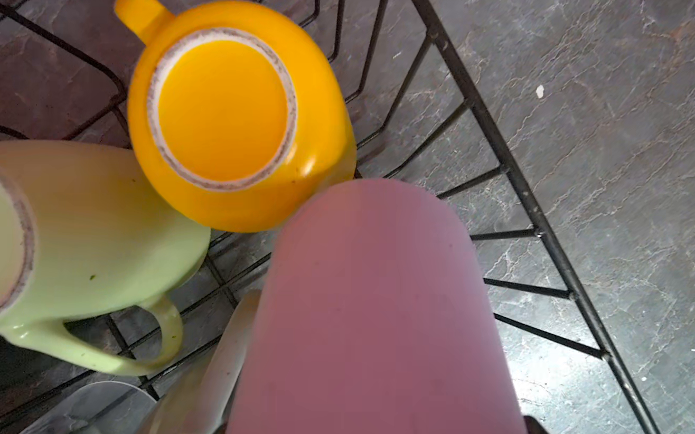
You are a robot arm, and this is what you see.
**Tell me how far into the scene the spot at <95, 106> sits, measured from the camera.**
about 26.6 centimeters

**Which object, the dish rack at <531, 207> or the pale green mug at <92, 230>, has more distance to the camera?**
the pale green mug

**depth of the upside-down yellow mug at <228, 107>**
about 12.9 centimeters

**Depth reading at the spot at <510, 241>?**
about 23.9 centimeters

**For this image, determine the depth of the spot at <129, 385>.**
about 24.2 centimeters

**Distance from the upside-down yellow mug at <228, 107> to the pale green mug at <92, 230>?**
about 7.5 centimeters

